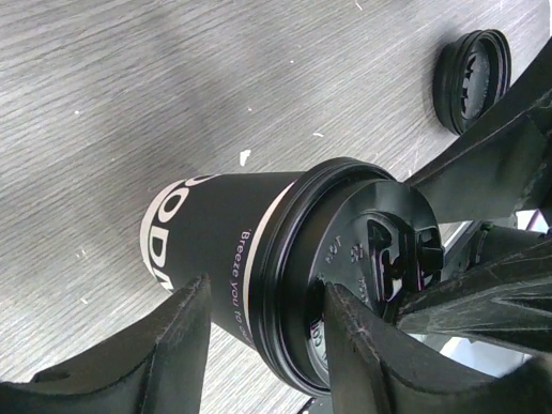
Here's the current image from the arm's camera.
Along the direction of approach, how far does the black lid at pixel (472, 77) lie ahead of the tips?
[A] 28.1 centimeters
[B] 14.2 centimeters
[A] 28.1 centimeters
Left or right of the claw is the black lid at pixel (472, 77)?
[A] right
[B] left
[A] right
